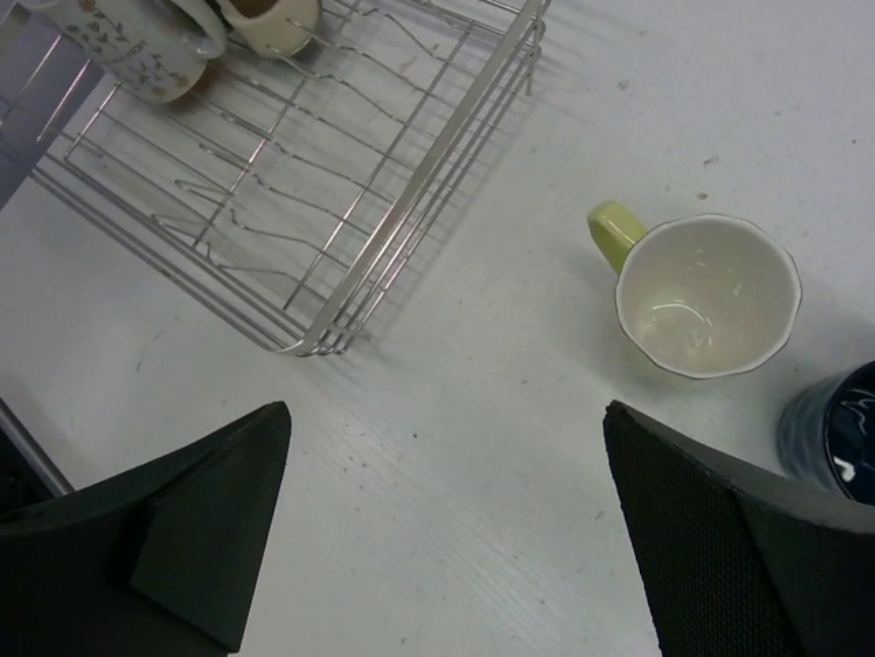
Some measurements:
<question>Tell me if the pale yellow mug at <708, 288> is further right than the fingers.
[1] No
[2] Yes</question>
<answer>2</answer>
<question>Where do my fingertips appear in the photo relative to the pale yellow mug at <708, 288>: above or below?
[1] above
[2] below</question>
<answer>2</answer>
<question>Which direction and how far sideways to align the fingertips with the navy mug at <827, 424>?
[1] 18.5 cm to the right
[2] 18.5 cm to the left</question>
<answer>1</answer>
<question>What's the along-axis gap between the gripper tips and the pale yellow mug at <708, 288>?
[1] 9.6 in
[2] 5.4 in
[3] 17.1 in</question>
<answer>2</answer>
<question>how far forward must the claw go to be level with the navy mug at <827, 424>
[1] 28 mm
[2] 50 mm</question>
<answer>2</answer>
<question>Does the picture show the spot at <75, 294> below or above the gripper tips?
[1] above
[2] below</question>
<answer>1</answer>
